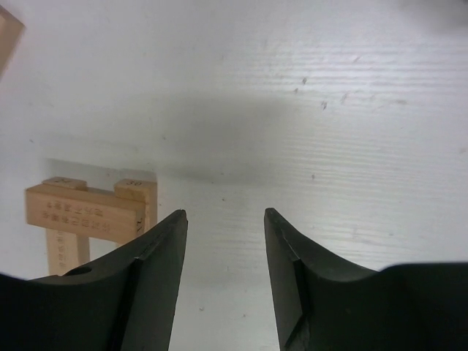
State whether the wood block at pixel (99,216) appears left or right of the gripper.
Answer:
left
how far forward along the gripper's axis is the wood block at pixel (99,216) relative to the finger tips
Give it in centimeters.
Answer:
1.5
